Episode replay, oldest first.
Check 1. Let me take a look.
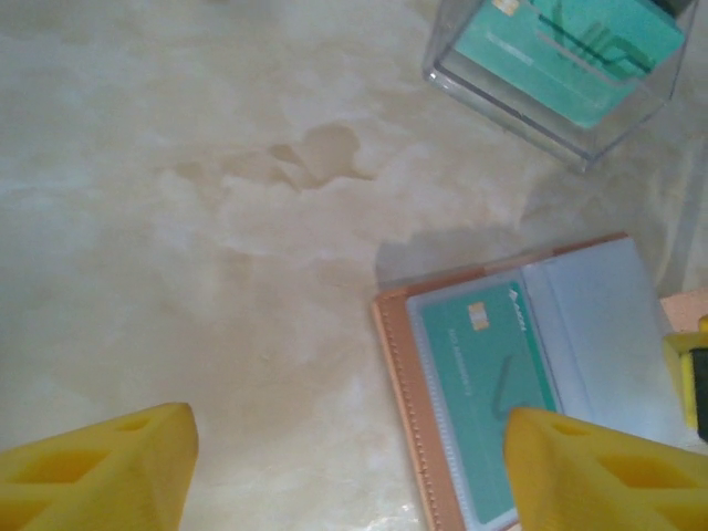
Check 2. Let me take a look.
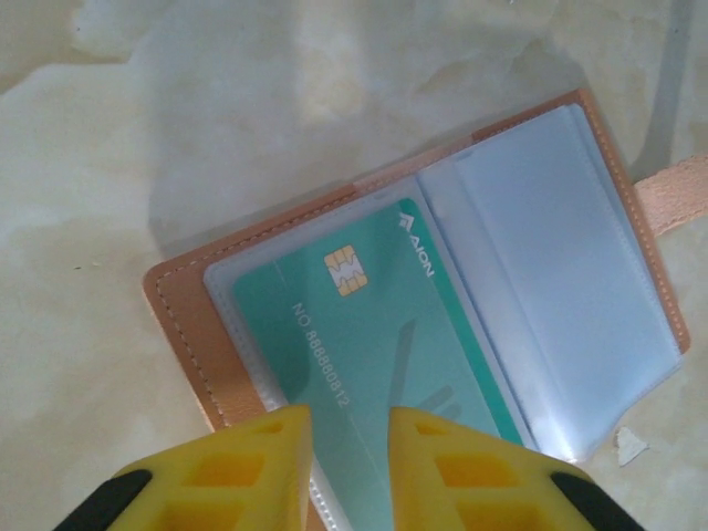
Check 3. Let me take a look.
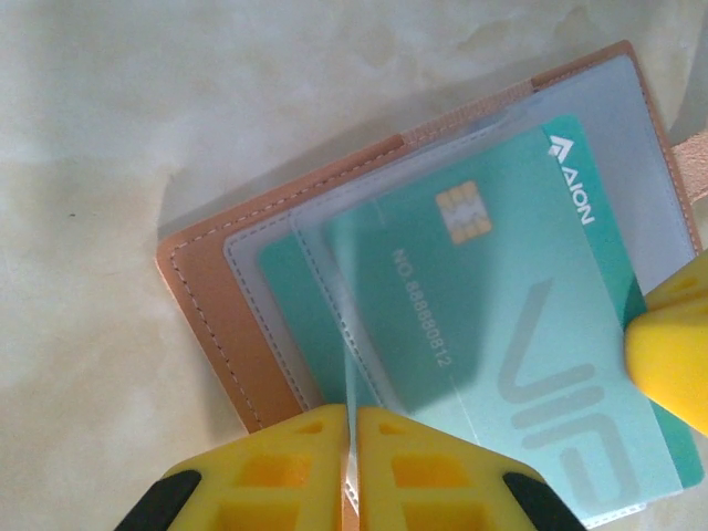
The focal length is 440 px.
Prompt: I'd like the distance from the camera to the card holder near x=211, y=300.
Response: 8.8 cm

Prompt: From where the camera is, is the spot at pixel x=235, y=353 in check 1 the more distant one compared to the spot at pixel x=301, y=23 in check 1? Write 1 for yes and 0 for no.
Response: 0

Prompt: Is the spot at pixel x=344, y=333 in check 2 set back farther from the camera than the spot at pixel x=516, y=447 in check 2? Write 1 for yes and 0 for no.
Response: 1

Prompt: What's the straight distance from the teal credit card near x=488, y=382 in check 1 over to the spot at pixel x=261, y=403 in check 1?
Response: 9.1 cm

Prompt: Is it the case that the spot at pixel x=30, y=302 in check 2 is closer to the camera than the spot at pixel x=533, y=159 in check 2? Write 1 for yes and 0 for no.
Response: 1

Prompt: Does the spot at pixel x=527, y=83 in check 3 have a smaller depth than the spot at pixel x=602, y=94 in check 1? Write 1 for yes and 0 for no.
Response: 1

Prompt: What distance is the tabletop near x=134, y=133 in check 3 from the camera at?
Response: 8.6 cm

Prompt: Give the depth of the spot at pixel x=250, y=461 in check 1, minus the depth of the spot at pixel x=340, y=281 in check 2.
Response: 4.0 cm

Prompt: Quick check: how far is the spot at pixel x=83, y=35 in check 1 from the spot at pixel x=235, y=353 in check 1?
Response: 12.6 cm

